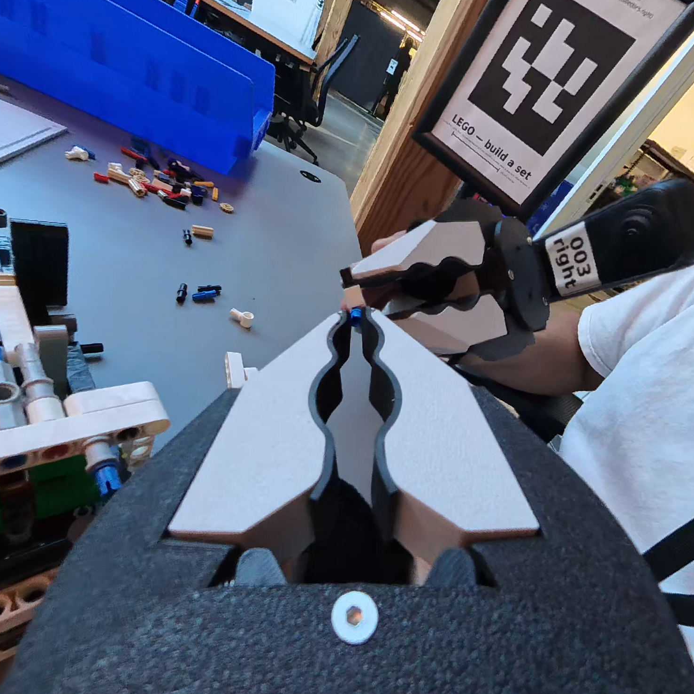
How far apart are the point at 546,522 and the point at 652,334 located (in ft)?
1.08

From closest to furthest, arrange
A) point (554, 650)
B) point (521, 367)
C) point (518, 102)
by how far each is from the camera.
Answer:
point (554, 650)
point (521, 367)
point (518, 102)

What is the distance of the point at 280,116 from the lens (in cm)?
343.4

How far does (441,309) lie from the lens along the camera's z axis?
18.0cm

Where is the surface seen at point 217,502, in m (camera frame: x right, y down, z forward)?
(-0.023, 0.028, 0.069)

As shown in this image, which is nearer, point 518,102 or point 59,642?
point 59,642

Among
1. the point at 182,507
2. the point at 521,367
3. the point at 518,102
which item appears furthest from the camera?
the point at 518,102

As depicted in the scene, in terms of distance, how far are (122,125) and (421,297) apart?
39.1cm

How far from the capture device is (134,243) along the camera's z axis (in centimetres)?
27.9

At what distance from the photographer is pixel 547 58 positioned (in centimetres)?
51.7

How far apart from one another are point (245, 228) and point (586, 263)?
11.44 inches

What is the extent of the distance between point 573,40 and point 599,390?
1.583ft

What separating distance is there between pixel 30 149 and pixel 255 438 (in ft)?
1.20

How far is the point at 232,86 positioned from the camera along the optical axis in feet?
1.25

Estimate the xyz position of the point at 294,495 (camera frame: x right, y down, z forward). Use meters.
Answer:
(-0.009, 0.027, 0.069)

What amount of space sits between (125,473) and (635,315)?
0.42m

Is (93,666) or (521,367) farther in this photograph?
(521,367)

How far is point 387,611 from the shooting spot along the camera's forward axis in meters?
0.05

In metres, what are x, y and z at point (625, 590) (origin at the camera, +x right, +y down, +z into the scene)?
(0.042, 0.036, 0.054)

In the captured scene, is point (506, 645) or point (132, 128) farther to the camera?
point (132, 128)

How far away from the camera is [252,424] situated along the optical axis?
0.281 ft

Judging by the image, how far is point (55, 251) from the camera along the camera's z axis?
0.492 ft

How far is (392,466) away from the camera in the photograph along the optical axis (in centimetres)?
7.5
